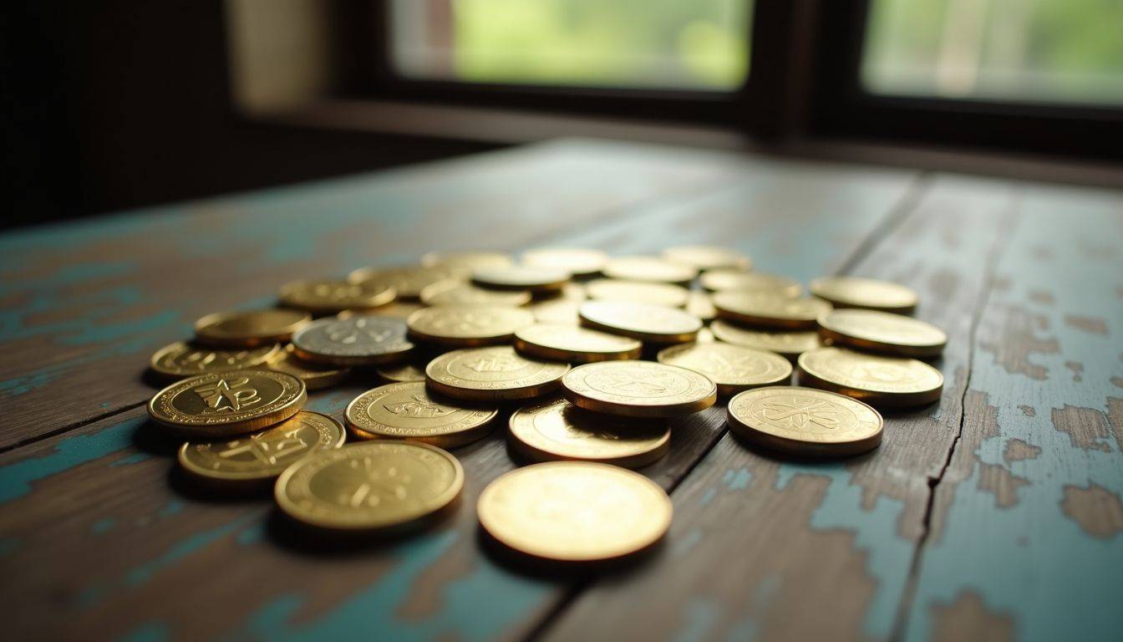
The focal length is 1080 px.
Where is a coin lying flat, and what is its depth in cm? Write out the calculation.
Location: (575, 511)
Opposite edges: (476, 508), (672, 512)
Apparent size = sqrt((672 - 476)^2 + (512 - 508)^2) = 196 px
True size ≈ 2.5 cm
Depth = focal length * true size / apparent size = 1080 * 2.5 / 196 = 13.8 cm
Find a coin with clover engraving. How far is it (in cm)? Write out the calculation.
Location: (371, 487)
Opposite edges: (274, 494), (463, 478)
Apparent size = sqrt((463 - 274)^2 + (494 - 478)^2) = 190 px
True size ≈ 2.5 cm
Depth = focal length * true size / apparent size = 1080 * 2.5 / 190 = 14.2 cm
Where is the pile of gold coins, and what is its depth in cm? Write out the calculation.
Location: (541, 381)
Opposite edges: (154, 415), (940, 348)
Apparent size = sqrt((940 - 154)^2 + (415 - 348)^2) = 789 px
True size ≈ 13.3 cm
Depth = focal length * true size / apparent size = 1080 * 13.3 / 789 = 18.2 cm
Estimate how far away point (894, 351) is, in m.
0.20
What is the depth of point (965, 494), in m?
0.15
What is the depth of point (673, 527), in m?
0.14
